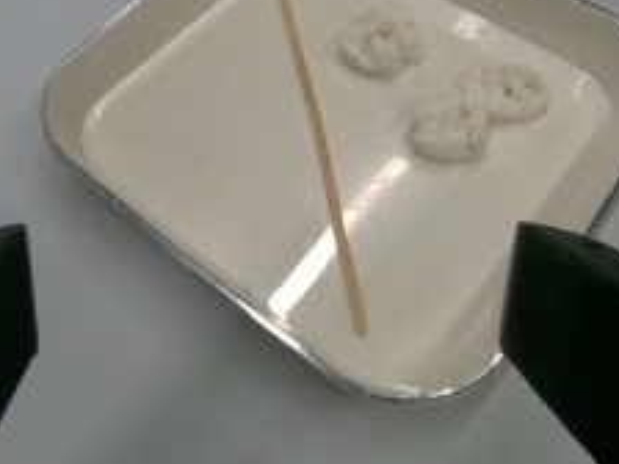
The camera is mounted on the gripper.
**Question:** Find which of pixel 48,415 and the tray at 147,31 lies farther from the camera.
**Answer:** tray at 147,31

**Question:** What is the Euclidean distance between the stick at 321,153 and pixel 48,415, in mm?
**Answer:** 110

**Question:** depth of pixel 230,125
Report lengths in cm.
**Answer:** 19.3

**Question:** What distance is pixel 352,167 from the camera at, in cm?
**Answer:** 19.0

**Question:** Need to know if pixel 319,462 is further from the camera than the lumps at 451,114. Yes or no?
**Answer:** no

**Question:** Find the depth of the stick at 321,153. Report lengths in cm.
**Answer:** 19.0

